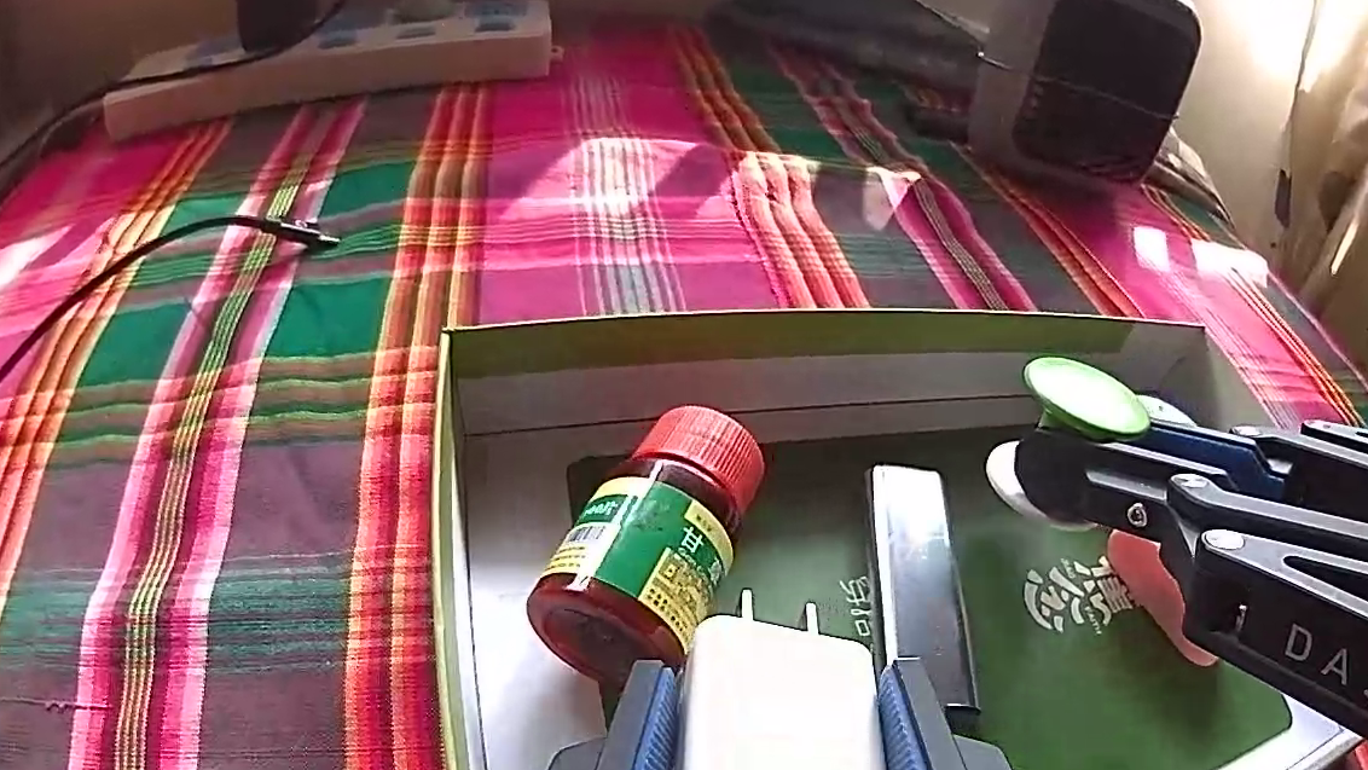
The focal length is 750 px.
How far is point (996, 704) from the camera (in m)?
0.16
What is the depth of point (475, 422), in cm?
17.3
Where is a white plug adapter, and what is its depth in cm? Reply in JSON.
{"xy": [782, 768], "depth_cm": 10.5}
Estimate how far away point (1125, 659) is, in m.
0.18
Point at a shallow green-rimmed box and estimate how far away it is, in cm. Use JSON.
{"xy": [540, 407], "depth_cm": 17.6}
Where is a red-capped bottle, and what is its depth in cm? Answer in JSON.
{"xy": [621, 594], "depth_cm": 12.8}
